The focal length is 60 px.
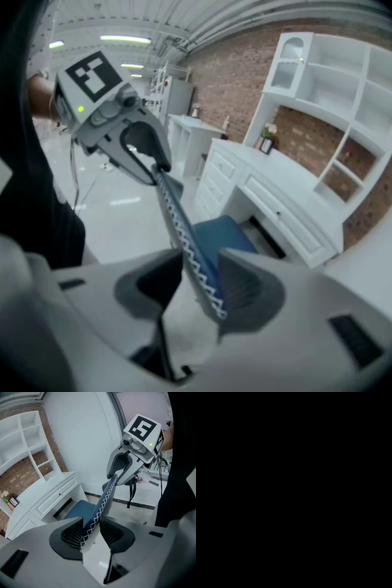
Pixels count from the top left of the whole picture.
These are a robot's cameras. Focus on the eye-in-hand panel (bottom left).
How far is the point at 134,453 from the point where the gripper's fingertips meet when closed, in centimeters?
17.6

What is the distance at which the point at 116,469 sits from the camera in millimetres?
193

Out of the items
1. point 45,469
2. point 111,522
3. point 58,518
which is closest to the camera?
point 111,522

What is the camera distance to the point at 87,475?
3.375ft

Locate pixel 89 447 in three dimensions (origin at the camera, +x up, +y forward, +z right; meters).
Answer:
(0.584, 0.670, -0.104)

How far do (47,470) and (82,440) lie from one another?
816mm

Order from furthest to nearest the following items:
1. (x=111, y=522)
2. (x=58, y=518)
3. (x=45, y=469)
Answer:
(x=58, y=518) > (x=45, y=469) > (x=111, y=522)

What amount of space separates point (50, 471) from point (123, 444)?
1224 mm

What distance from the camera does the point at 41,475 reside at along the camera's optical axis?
544 mm

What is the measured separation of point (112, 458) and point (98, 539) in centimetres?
95.2

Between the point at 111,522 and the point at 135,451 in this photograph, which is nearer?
the point at 111,522

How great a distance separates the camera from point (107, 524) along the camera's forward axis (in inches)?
3.02

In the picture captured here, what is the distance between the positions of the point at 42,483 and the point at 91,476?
82.0cm

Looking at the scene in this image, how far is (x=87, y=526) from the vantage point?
0.288 ft

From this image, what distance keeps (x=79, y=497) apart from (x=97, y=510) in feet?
3.161

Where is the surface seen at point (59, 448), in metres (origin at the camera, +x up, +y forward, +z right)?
(0.859, 0.864, -0.754)

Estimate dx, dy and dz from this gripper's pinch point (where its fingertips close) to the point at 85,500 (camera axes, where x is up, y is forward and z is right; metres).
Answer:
(-0.122, 0.842, -0.211)

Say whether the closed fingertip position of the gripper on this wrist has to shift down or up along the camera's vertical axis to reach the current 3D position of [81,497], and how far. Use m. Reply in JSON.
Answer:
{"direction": "down", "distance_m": 0.078}

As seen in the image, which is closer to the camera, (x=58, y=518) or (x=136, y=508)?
(x=136, y=508)

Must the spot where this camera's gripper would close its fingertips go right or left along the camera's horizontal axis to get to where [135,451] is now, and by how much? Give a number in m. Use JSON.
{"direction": "right", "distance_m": 0.104}

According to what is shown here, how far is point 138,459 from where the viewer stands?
0.121 m

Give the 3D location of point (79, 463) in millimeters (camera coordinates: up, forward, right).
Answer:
(473, 940, -325)

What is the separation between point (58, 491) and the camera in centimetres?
48.4

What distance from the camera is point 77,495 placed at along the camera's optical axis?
3.181ft

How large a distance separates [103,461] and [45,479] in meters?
0.900

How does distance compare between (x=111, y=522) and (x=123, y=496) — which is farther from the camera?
(x=123, y=496)

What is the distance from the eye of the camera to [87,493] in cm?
139.0
